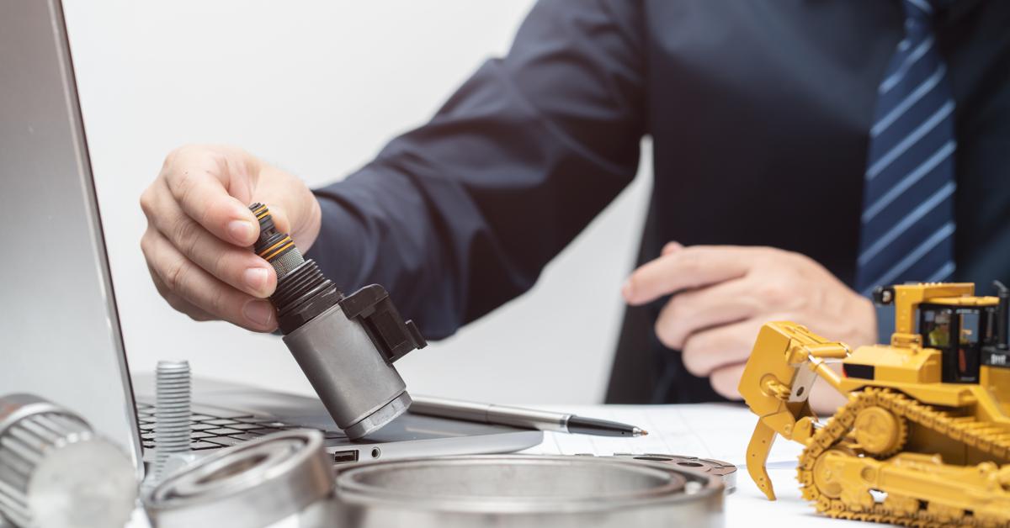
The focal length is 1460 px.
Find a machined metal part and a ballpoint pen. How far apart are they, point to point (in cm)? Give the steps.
Machined metal part: pixel (348, 372), depth ≈ 67.0 cm
Ballpoint pen: pixel (519, 418), depth ≈ 74.3 cm
Offset in the image plane ≈ 8.4 cm
Depth offset = 74.3 - 67.0 = 7.3 cm
Straight-line distance = sqrt(offset in the image plane^2 + depth offset^2) = sqrt(8.4^2 + 7.3^2) = 11.1 cm
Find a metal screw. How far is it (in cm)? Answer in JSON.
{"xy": [171, 413], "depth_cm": 61.6}
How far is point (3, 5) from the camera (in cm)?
58.0
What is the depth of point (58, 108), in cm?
57.0
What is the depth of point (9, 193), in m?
0.575
